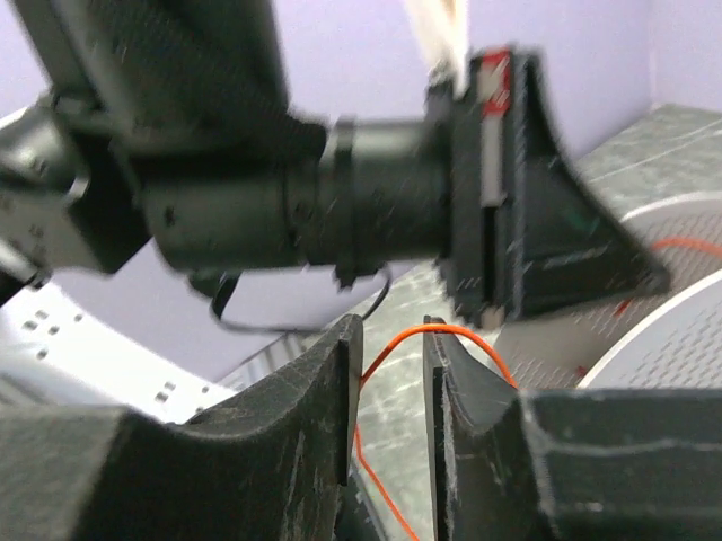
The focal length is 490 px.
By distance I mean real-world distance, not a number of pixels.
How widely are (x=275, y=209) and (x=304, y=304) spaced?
56.2 cm

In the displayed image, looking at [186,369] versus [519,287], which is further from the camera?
[186,369]

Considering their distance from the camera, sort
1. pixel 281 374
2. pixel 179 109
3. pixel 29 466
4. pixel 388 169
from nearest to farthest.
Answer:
1. pixel 29 466
2. pixel 281 374
3. pixel 179 109
4. pixel 388 169

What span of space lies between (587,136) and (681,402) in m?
0.853

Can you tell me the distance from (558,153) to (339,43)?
1.606ft

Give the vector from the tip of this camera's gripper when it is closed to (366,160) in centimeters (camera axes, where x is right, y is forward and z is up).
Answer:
(-0.7, 2.2, 5.6)

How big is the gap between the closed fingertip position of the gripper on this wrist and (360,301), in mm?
590

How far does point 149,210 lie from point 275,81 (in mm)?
63

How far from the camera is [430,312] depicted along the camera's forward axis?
64.0 centimetres

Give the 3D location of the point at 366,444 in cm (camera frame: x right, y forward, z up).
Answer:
(0.7, 53.2, -18.9)

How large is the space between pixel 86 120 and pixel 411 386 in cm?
46.0

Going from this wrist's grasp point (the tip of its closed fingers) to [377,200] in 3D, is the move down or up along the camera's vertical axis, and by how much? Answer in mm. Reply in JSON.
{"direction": "up", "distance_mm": 43}

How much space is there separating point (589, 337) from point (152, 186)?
191mm

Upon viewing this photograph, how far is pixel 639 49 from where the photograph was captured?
738 mm

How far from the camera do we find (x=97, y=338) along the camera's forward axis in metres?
0.393

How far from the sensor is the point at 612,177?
2.222 ft

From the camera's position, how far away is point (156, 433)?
4.1 cm

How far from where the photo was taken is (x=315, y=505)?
84 millimetres

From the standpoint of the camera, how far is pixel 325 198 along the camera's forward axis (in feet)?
0.562

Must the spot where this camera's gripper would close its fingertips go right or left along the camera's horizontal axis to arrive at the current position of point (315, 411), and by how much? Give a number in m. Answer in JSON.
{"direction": "left", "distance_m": 0.017}

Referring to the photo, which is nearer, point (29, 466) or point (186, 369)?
point (29, 466)

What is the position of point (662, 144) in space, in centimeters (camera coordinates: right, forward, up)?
(44.9, 68.2, 18.7)

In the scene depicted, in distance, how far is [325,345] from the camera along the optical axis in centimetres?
11.7

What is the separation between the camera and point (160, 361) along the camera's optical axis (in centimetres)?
40.4

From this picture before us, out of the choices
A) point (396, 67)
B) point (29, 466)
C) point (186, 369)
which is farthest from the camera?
point (186, 369)

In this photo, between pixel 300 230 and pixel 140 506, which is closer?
pixel 140 506

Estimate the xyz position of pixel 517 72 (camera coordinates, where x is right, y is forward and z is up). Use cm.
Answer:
(5.0, 15.3, 6.4)
